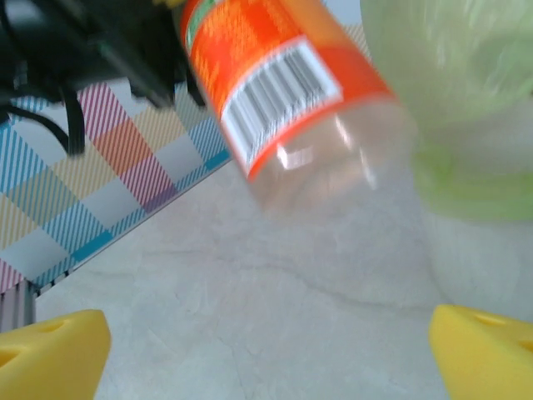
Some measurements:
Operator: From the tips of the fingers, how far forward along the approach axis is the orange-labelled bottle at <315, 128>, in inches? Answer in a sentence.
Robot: The axial distance from the jaws to the orange-labelled bottle at <315, 128> is 0.9 inches.
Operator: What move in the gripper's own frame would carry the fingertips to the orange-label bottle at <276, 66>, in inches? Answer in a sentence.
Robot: Along the gripper's own axes, the orange-label bottle at <276, 66> is offset from the fingertips by 0.1 inches to the right, 2.6 inches up and 1.4 inches forward.
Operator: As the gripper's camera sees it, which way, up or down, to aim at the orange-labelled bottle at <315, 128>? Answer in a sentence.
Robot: The gripper, to aim squarely at the orange-labelled bottle at <315, 128>, must move in the image up.
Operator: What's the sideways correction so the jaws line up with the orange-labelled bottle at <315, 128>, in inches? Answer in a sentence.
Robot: Measured sideways from the fingers, the position of the orange-labelled bottle at <315, 128> is 0.5 inches to the right.
